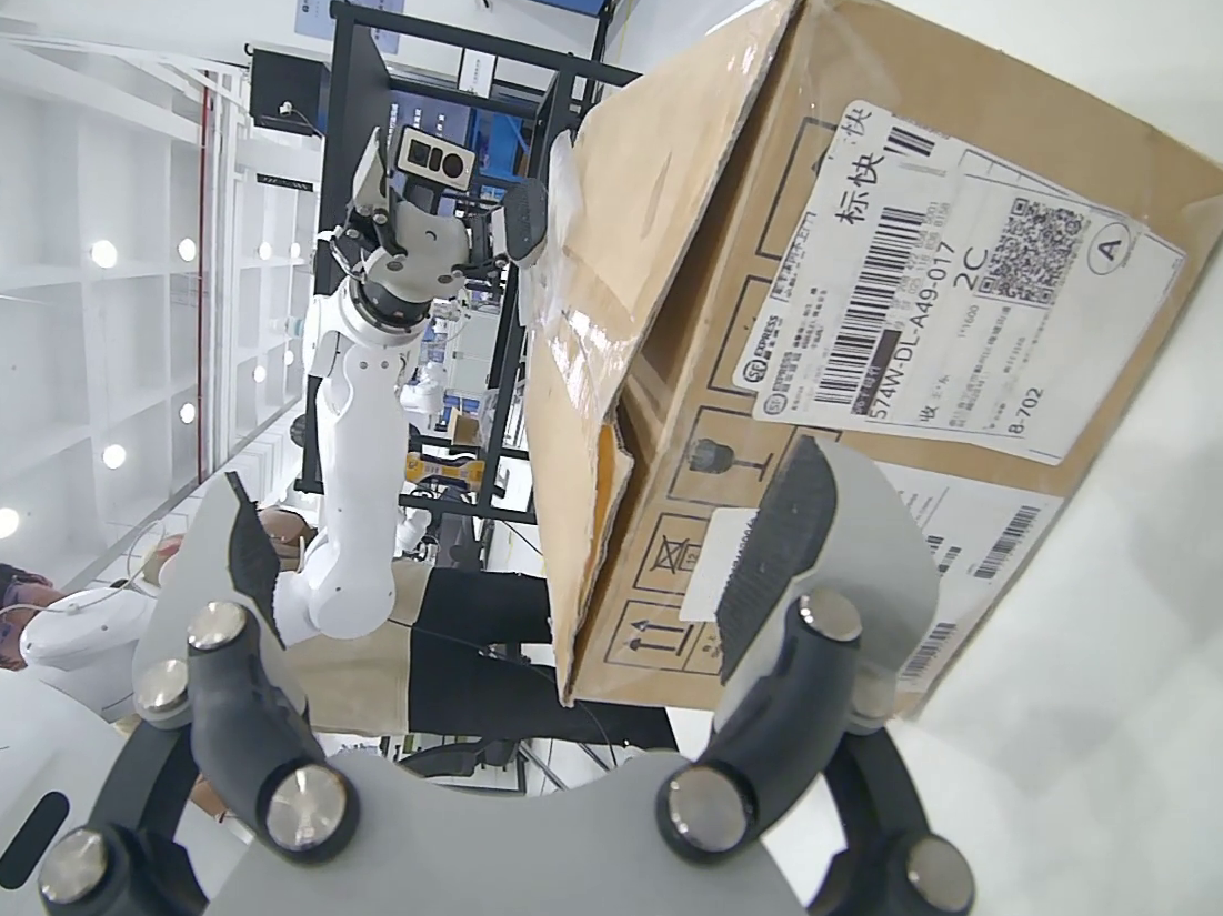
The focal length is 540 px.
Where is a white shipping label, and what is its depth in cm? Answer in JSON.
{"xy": [945, 294], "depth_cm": 14.9}
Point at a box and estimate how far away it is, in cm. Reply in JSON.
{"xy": [1000, 245], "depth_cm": 14.4}
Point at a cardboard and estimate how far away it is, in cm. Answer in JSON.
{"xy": [694, 168], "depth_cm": 14.7}
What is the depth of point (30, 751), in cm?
35.8
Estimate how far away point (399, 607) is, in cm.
102.1
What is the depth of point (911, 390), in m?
0.162
